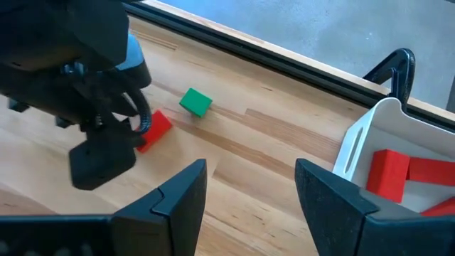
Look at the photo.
Prompt: What's the small green block at 195,102's width? Give it in centimeters.
Response: Just about 3.8 cm.

Prompt: Could you work out the distance between the red block at 387,174 and the white bin at 384,130? Give it in centimeters.
Response: Approximately 7.0 cm.

